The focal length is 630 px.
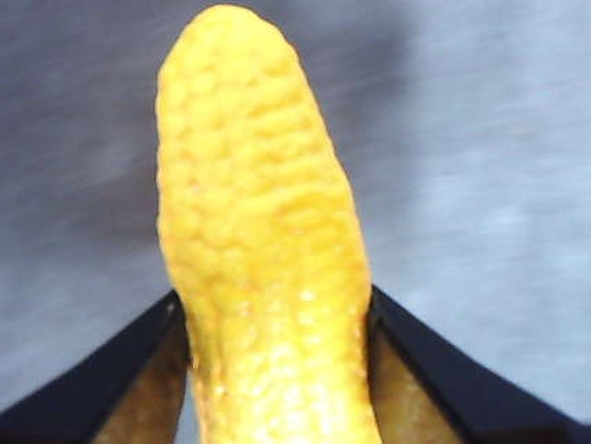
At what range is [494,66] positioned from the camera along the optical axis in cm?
16.8

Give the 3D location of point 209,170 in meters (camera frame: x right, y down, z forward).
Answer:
(-0.015, -0.009, 0.109)

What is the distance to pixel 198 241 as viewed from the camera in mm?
111

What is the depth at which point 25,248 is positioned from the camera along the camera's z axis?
0.467 feet

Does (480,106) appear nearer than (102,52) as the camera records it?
No

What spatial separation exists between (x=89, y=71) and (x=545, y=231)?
12.8 centimetres

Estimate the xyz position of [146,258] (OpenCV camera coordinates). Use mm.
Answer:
(-35, 9, 150)

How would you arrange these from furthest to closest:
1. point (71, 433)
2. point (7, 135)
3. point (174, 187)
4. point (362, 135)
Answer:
point (362, 135)
point (7, 135)
point (174, 187)
point (71, 433)

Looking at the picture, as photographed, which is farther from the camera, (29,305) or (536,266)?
(536,266)

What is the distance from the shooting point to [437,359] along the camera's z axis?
4.05 inches

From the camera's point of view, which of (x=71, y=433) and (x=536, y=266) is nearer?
(x=71, y=433)

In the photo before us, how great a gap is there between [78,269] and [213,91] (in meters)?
0.062

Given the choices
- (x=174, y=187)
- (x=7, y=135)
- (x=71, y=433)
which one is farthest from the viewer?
(x=7, y=135)

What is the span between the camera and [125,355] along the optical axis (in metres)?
0.101

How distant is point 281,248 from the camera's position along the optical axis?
0.360 feet

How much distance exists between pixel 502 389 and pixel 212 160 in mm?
60

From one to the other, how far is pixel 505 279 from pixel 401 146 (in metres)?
0.049

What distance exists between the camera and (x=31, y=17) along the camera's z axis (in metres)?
0.135

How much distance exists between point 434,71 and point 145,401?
110mm

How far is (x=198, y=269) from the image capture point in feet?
0.366

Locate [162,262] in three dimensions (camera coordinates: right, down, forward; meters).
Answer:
(-0.032, 0.010, 0.152)

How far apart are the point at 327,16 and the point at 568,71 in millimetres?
70

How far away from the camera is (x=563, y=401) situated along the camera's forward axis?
8.8 centimetres
